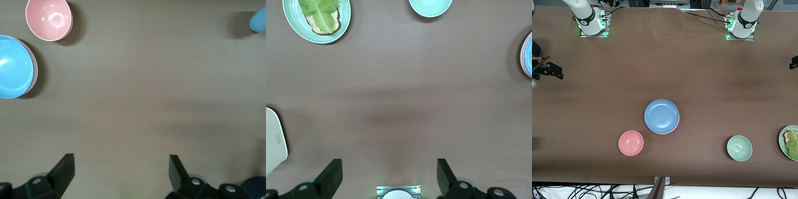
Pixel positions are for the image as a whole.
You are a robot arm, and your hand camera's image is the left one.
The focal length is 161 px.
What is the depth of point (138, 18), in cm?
50.0
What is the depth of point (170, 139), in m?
0.574
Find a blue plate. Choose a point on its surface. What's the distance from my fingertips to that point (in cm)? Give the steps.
Where the fingertips would meet: at (123, 158), depth ≈ 16.4 cm
Blue plate: at (14, 66), depth ≈ 53.7 cm
Ahead = object depth − fingertip depth = 53.7 − 16.4 = 37.3 cm
Right of the fingertips ≈ -39.3 cm
Down from the fingertips ≈ -17.3 cm
Straight-line distance = √(ahead² + right² + down²) = √(37.3² + (-39.3)² + (-17.3)²) = 56.9 cm
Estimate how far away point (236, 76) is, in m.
0.521
